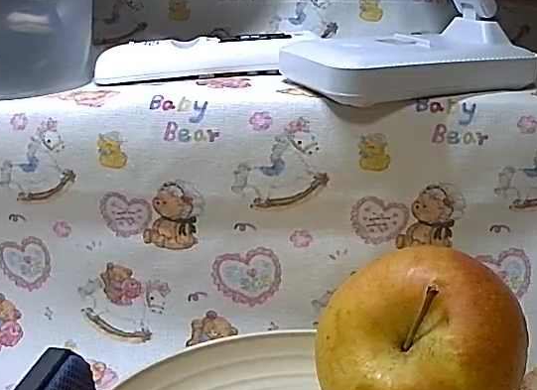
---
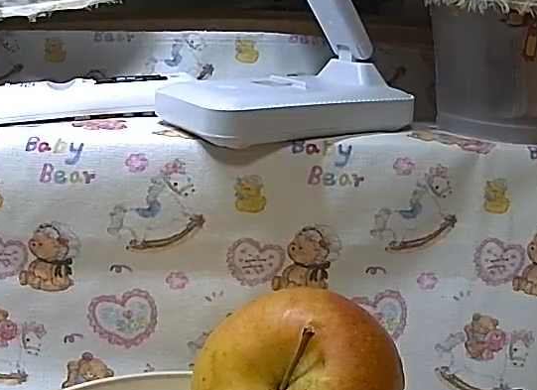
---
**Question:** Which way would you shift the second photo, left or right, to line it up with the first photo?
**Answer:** right

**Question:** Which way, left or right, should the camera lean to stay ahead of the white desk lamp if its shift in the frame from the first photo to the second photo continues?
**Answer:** left

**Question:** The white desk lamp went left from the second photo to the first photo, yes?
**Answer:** no

